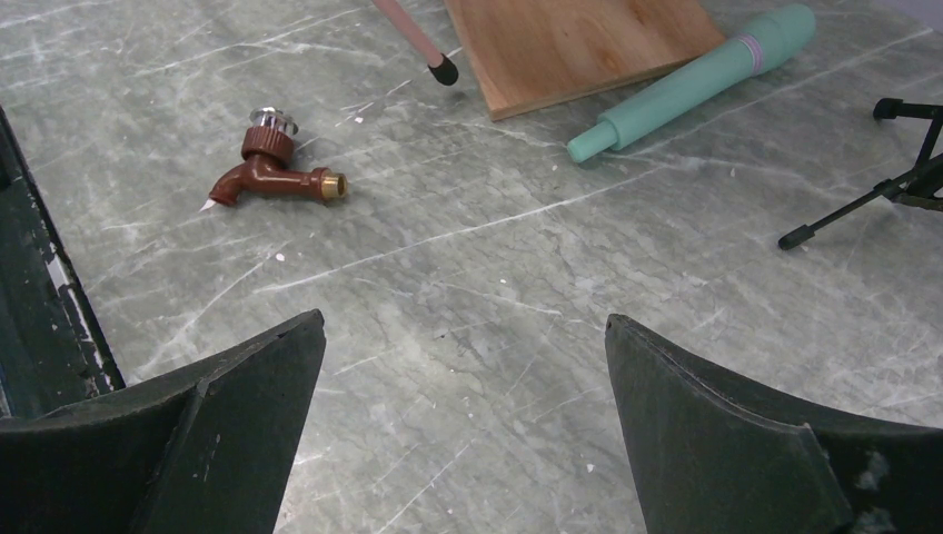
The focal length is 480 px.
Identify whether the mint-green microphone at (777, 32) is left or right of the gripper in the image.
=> Right, judging by the image.
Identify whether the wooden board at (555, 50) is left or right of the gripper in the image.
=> Right, judging by the image.
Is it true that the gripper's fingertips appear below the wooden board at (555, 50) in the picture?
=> Yes.
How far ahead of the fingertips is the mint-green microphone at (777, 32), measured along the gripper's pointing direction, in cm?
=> Looks like 31.2 cm.
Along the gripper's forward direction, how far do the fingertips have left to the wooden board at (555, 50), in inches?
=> Estimated 13.5 in.
